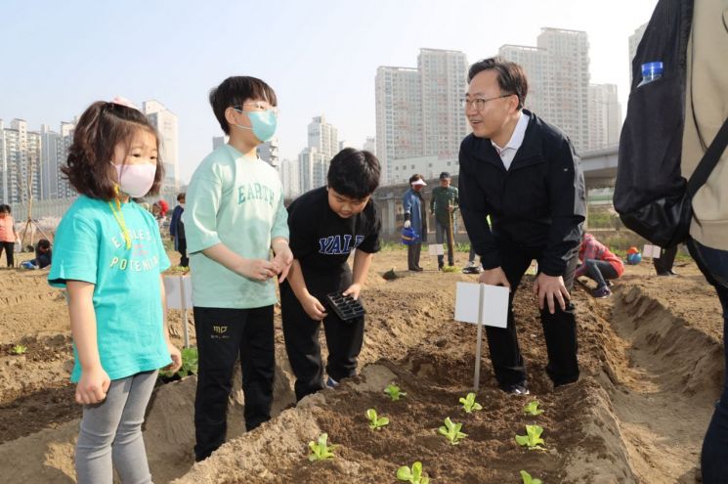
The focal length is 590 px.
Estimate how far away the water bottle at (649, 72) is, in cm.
176.6
